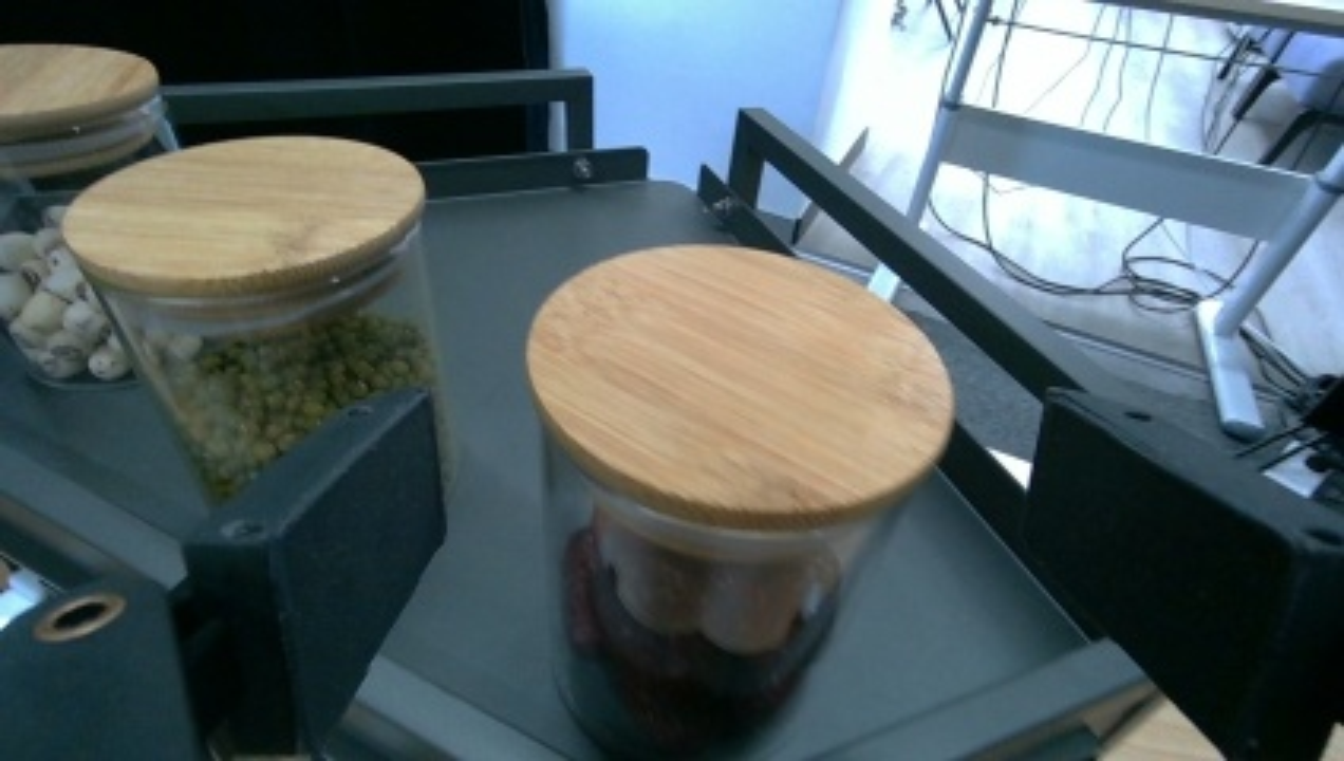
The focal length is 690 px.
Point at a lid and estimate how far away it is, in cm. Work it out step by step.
Position in the image: (743, 388)
Edges: (534, 388), (949, 388)
Size in pixels = 949 - 534 = 415 px
Actual size ≈ 6.3 cm
Distance from the camera = focal length × actual size / size in pixels = 690 × 6.3 / 415 = 10.5 cm
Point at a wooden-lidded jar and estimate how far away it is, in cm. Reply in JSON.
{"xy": [245, 242], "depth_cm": 12.9}
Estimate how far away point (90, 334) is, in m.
0.206
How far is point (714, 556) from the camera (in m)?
0.093
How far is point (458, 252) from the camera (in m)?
0.297
